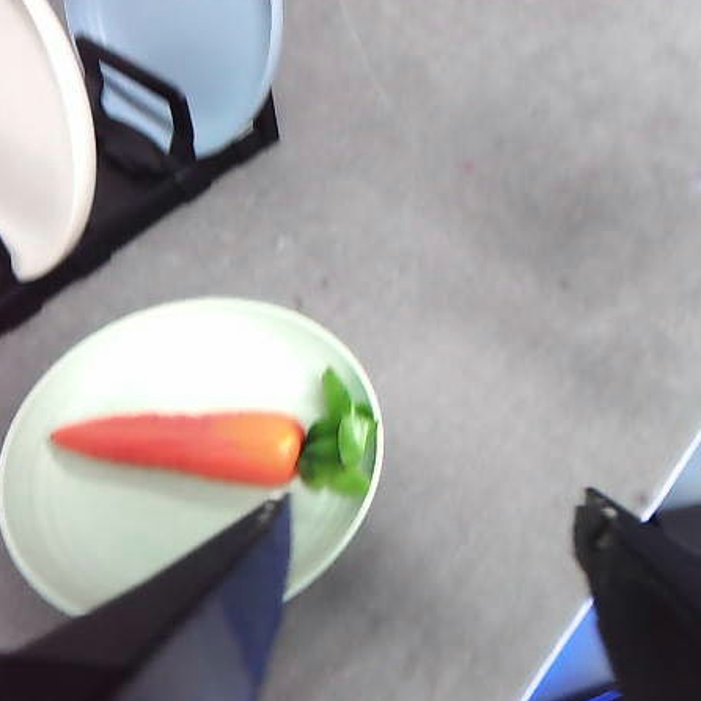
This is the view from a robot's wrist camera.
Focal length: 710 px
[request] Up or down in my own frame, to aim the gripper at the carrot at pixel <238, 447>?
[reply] down
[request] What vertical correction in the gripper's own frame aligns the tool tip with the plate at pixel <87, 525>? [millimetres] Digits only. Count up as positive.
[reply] -142
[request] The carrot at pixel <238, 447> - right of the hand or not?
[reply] No
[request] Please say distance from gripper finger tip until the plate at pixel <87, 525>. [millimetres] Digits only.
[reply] 321
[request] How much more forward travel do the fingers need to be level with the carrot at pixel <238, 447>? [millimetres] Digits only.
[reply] 238
